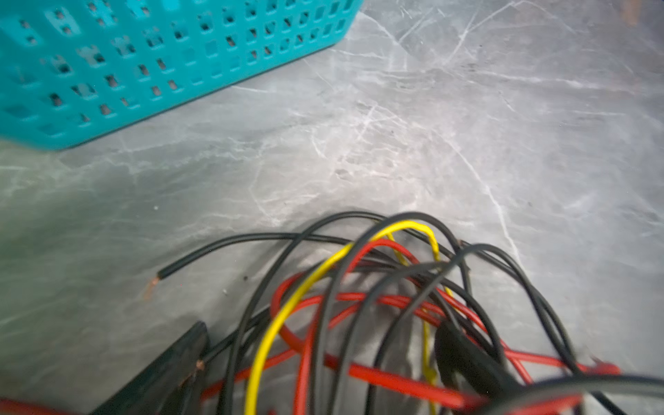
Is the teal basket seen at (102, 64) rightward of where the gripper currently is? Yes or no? No.
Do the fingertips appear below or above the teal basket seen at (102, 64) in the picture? Below.
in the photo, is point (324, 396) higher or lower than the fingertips Lower.
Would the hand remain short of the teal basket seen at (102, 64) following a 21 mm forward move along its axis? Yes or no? Yes.
